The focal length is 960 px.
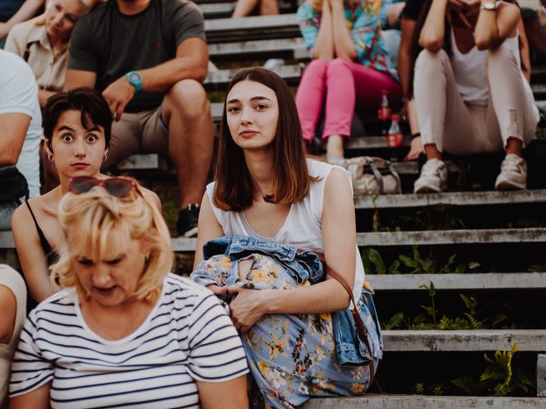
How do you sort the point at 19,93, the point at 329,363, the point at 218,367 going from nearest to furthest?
the point at 218,367, the point at 329,363, the point at 19,93

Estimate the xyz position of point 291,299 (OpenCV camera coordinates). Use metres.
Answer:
(0.05, 0.27, 2.73)

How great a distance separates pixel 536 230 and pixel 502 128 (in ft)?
2.42

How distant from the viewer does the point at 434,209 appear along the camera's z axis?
422cm

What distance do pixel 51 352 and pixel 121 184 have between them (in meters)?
0.44

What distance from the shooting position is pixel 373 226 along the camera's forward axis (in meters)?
4.22

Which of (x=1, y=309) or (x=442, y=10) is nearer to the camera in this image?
(x=1, y=309)

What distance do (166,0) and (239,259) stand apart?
2.31 m

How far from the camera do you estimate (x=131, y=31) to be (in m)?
4.75

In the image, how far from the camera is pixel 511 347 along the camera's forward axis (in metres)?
3.07

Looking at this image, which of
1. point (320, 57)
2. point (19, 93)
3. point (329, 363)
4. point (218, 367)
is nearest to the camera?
point (218, 367)

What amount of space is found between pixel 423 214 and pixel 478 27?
96 cm

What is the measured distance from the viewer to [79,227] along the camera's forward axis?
2.25 metres

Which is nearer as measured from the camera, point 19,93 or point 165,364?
point 165,364

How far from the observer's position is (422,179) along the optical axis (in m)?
4.26

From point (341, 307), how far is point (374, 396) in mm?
321

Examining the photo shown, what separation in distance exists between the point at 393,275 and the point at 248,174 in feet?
2.65

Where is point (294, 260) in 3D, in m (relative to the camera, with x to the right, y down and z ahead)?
(0.06, 0.17, 2.87)

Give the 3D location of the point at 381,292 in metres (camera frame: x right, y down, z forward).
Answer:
(0.41, 0.33, 3.64)

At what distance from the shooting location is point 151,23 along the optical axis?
476 cm

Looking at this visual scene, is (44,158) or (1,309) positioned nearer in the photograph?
(1,309)

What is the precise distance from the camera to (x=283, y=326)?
2776 mm

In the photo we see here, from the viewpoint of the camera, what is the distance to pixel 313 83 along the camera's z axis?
4.85 metres
